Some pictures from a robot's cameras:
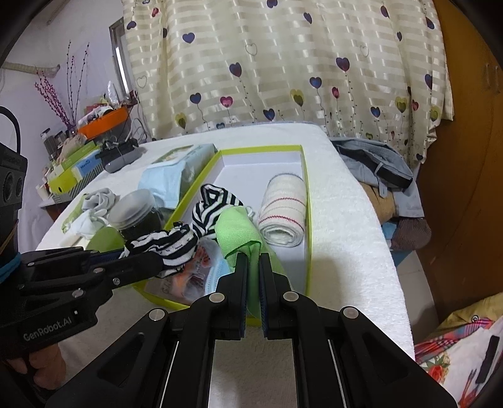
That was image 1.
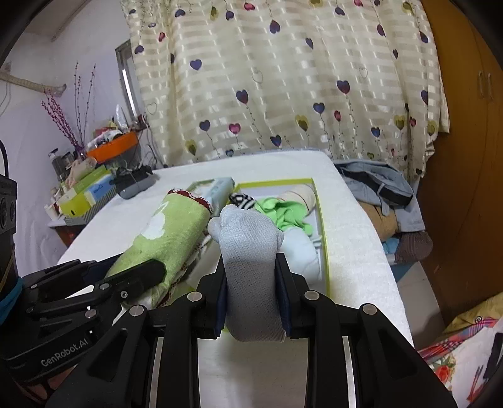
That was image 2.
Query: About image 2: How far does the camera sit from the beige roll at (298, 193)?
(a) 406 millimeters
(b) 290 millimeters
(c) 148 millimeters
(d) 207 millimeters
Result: b
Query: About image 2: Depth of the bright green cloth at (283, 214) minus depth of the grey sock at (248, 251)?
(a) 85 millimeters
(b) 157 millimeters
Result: b
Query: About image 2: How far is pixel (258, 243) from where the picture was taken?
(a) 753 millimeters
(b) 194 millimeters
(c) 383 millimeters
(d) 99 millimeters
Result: d
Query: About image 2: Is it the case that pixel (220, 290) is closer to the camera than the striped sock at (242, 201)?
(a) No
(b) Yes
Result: b
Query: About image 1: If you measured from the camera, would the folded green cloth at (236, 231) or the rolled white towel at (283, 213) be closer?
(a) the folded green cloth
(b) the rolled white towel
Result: a
